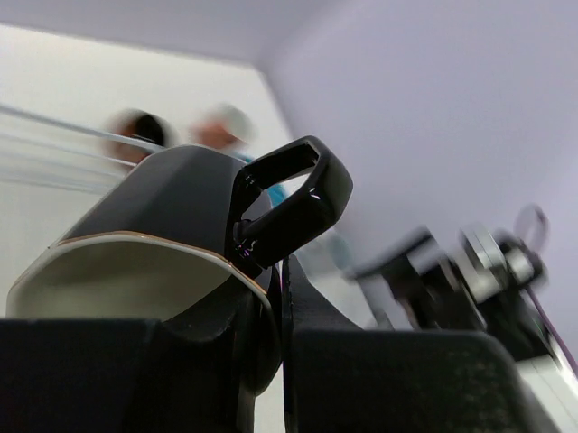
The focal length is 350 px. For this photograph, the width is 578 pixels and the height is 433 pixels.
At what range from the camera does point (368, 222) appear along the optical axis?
874 millimetres

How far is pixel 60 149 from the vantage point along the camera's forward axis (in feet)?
1.48

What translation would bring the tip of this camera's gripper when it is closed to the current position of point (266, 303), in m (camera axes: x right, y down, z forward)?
(0.000, 0.005, -0.054)

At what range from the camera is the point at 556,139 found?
0.63 meters

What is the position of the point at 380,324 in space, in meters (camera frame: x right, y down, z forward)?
(0.236, 0.267, 0.892)

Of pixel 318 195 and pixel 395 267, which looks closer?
pixel 318 195

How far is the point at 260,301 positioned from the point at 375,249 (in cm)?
82.2

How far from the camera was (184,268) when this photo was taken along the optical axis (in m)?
0.14

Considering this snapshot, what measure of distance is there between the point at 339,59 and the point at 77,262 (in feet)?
2.68

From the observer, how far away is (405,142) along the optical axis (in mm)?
778

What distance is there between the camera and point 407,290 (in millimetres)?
471

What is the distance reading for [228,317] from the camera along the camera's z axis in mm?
80

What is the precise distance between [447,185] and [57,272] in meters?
0.77

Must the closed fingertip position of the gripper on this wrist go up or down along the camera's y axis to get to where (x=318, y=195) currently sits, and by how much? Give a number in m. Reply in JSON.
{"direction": "up", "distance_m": 0.024}

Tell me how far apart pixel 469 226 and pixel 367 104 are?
351 millimetres

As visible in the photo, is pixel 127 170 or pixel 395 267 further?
pixel 127 170

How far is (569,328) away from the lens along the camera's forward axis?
0.70 metres

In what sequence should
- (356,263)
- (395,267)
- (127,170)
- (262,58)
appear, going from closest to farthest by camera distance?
(395,267)
(127,170)
(262,58)
(356,263)

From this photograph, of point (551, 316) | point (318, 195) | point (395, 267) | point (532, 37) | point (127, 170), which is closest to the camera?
point (318, 195)

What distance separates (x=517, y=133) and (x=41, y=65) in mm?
793

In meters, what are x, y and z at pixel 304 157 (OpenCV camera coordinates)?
(0.007, -0.024, 0.137)

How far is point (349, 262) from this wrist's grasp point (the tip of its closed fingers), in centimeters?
58.1

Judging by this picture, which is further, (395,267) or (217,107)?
(217,107)

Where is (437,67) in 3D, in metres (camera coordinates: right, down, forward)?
(0.302, -0.306, 0.706)

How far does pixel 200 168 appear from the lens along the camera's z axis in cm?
14.4

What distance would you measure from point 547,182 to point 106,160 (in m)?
0.76

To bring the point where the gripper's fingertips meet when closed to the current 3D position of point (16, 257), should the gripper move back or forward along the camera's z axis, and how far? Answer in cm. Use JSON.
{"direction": "forward", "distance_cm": 22.9}
